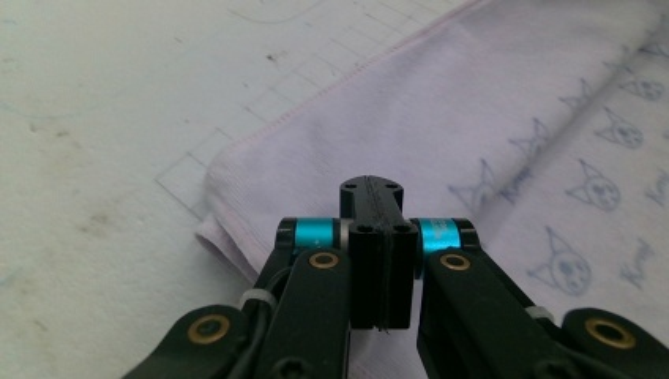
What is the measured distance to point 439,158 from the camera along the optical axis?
6.54 inches

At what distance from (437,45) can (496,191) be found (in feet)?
0.324

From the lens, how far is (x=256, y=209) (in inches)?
5.22

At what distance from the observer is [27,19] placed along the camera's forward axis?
0.202m

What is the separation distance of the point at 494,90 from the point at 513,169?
0.050 meters

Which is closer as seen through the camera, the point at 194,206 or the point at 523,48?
the point at 194,206

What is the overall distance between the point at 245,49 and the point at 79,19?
0.103 metres

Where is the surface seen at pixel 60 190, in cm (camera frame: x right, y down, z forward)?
(-12.1, 0.0, 14.9)

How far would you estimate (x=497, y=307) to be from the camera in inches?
2.30

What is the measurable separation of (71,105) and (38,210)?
61mm

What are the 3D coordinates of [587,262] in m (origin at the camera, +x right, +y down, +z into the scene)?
(0.117, 0.034, 0.157)

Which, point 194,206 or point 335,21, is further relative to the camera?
point 335,21

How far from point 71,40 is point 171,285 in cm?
16.5

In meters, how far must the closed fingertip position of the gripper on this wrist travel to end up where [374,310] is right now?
0.038

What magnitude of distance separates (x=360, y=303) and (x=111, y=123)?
0.523 feet

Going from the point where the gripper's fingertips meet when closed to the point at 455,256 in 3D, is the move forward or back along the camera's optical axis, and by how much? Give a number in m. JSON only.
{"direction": "back", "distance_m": 0.040}

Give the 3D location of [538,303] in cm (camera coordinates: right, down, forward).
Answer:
(8.7, 4.9, 14.5)

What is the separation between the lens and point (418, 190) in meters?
0.157

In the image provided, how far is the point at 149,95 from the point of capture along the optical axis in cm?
18.1

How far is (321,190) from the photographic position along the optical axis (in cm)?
14.9

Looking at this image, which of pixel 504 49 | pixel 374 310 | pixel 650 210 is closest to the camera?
pixel 374 310

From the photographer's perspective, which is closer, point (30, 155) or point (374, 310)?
point (374, 310)

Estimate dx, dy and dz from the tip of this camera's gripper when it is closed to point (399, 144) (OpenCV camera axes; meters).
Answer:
(0.023, -0.030, 0.056)

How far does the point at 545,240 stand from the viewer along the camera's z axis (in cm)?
16.1

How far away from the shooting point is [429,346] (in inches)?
2.86

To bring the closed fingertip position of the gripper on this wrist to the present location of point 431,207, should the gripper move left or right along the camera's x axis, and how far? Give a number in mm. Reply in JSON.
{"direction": "right", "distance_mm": 33}

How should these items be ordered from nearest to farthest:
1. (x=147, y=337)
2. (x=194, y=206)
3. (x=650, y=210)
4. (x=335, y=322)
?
1. (x=335, y=322)
2. (x=147, y=337)
3. (x=194, y=206)
4. (x=650, y=210)
